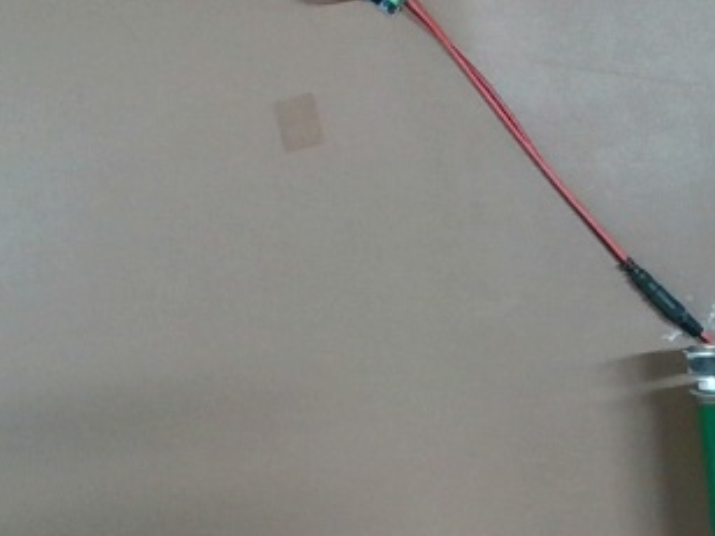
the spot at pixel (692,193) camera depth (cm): 51
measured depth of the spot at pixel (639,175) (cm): 51
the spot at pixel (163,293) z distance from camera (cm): 52
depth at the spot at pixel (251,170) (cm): 52
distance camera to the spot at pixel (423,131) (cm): 51
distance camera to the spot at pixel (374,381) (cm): 52
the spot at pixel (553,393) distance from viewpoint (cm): 51
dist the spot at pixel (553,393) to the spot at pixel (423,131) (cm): 17
